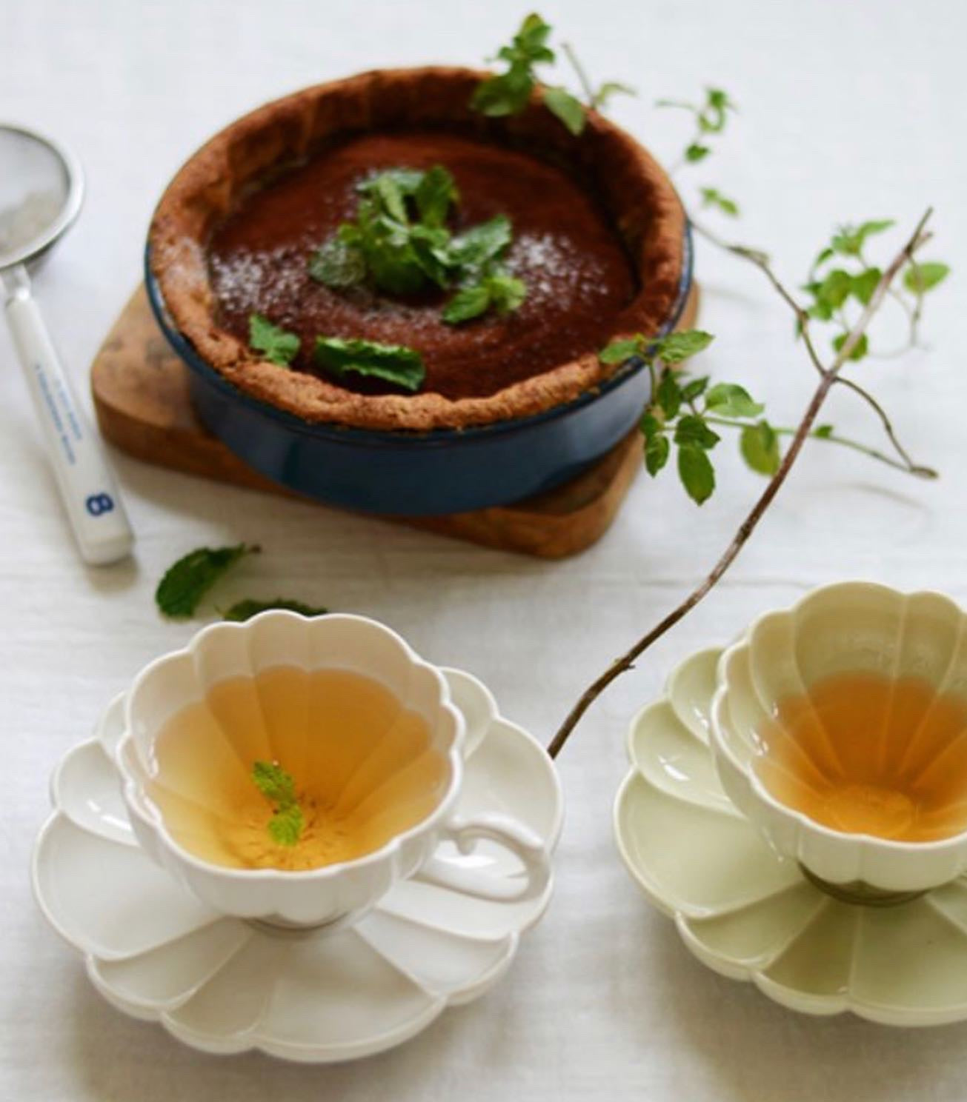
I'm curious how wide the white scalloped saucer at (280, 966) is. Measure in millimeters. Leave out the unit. 141
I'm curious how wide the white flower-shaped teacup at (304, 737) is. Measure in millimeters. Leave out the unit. 90
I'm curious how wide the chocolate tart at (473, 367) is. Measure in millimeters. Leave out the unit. 182
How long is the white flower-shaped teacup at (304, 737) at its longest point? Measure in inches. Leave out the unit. 5.0
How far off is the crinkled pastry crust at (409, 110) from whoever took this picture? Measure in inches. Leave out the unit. 40.8
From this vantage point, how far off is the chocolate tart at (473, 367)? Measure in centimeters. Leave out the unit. 94.3
